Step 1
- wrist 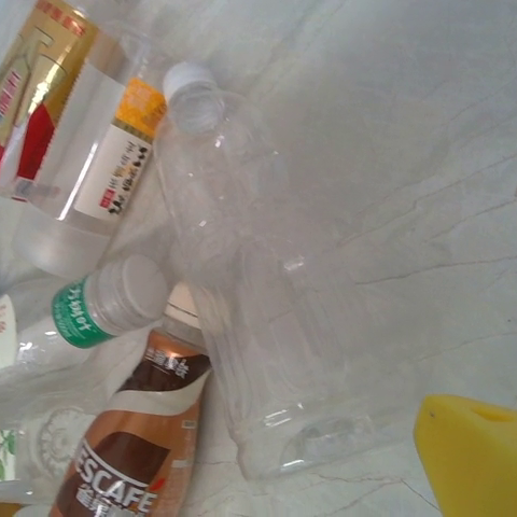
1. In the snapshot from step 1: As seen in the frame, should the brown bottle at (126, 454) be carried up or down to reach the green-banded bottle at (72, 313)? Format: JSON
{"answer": "up"}
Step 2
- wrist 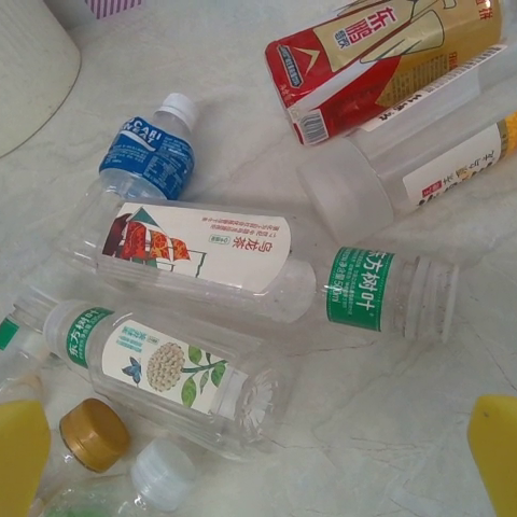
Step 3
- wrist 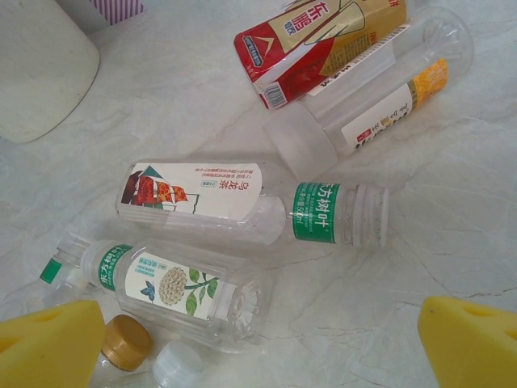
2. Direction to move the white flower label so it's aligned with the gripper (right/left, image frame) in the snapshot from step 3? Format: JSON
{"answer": "right"}
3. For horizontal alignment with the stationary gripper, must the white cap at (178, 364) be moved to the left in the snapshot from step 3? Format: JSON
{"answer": false}
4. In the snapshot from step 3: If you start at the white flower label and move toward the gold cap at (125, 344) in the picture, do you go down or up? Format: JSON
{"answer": "down"}
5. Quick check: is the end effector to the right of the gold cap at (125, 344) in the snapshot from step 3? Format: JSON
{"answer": true}
